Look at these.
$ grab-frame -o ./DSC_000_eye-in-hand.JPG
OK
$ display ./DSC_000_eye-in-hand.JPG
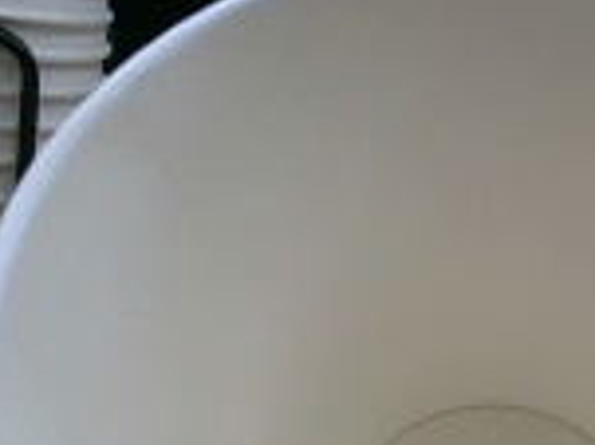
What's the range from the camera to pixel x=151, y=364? 83 mm.
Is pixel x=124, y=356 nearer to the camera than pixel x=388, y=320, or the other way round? Pixel x=124, y=356.
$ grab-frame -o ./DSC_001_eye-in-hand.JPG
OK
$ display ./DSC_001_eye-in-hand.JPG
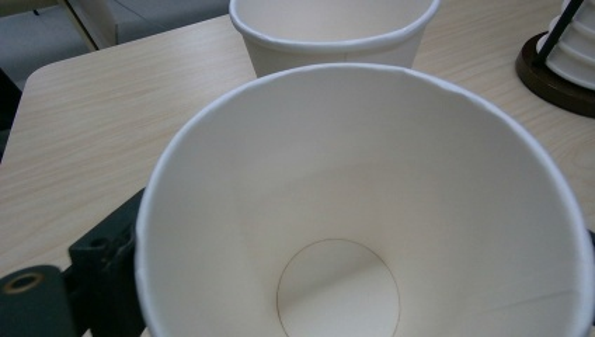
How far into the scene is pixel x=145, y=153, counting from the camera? 230 mm.
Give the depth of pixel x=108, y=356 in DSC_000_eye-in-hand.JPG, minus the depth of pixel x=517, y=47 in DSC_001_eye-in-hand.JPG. -198 mm.
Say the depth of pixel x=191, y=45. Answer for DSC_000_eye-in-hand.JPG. 77 mm.
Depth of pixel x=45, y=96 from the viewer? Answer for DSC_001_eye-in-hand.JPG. 294 mm.
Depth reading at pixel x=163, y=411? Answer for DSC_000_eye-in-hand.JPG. 84 mm.
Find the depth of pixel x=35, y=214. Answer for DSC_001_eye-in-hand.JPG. 202 mm.
